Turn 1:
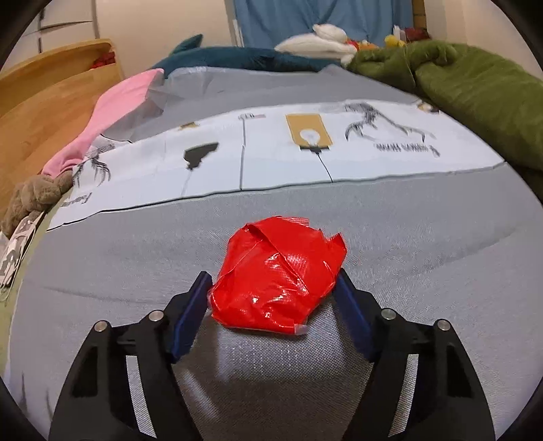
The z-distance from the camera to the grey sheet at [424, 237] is 14 cm.
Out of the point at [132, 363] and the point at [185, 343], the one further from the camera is the point at [132, 363].
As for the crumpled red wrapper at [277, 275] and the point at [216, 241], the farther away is the point at [216, 241].
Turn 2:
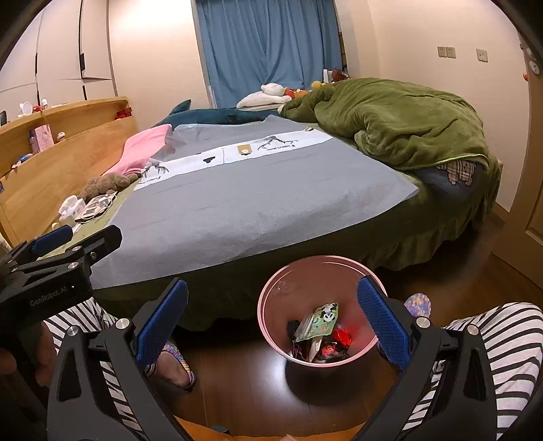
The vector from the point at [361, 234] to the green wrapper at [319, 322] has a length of 24 cm.
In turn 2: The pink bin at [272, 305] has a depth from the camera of 42 cm.
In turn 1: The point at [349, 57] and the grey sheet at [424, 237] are 103 cm apart.
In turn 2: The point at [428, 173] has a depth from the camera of 43 cm.
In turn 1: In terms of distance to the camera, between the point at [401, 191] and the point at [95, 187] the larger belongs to the point at [95, 187].
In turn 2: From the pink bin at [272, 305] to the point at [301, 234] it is 17 cm.
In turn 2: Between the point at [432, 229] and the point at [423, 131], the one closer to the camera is the point at [423, 131].
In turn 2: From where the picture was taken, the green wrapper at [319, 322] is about 47 cm away.
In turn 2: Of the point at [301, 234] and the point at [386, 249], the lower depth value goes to the point at [301, 234].
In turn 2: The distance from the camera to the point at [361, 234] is 45 cm.
